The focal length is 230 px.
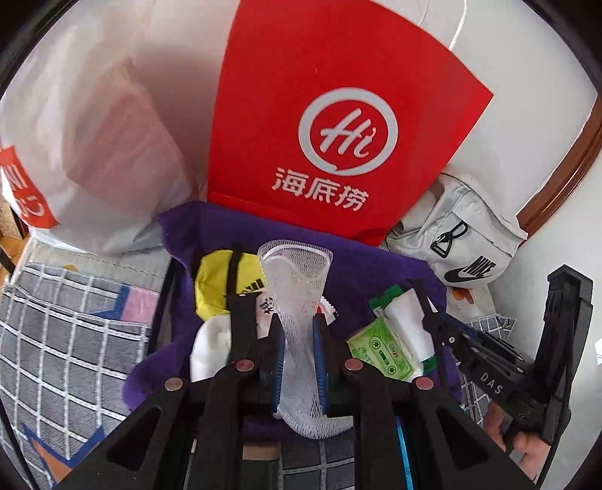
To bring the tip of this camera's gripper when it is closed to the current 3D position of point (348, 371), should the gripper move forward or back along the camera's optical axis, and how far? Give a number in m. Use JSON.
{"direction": "back", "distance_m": 0.057}

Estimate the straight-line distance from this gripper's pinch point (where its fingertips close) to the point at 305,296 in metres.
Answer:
0.017

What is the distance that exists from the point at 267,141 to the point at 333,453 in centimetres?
29.5

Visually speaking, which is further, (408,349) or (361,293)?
(361,293)

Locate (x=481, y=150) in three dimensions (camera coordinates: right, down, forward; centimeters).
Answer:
(33.5, -20.3, 28.5)

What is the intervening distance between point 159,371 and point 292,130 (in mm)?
213

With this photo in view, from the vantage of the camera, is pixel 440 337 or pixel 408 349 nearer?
pixel 440 337

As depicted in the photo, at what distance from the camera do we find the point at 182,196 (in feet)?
0.712

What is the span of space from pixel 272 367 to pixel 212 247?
0.179m

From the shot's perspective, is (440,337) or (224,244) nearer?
(440,337)

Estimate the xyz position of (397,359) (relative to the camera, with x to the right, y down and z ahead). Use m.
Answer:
(0.103, 0.100, 0.208)

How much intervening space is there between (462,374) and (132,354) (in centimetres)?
43.3

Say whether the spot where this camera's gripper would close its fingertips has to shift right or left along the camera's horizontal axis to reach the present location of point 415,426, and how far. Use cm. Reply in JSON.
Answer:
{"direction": "right", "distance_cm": 3.7}

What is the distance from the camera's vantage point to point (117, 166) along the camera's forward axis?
12.0 centimetres

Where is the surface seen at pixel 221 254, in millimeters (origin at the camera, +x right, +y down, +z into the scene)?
(-71, -7, 208)

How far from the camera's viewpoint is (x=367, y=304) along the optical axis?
0.889 ft

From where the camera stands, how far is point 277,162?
19.5 centimetres

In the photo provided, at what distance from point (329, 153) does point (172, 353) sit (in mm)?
208

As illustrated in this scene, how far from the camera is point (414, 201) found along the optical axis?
0.763 feet

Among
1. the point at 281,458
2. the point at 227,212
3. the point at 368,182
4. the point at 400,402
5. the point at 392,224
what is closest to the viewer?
the point at 400,402

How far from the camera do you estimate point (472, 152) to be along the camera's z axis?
292mm

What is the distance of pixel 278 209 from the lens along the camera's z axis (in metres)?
0.243

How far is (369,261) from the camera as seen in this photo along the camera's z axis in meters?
0.285

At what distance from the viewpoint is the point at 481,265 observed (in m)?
0.305

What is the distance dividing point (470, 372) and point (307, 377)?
0.379 ft

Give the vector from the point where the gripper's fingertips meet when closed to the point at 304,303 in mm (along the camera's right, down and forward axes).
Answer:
(4, -11, 5)

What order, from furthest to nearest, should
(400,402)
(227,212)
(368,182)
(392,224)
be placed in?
(392,224) → (227,212) → (368,182) → (400,402)
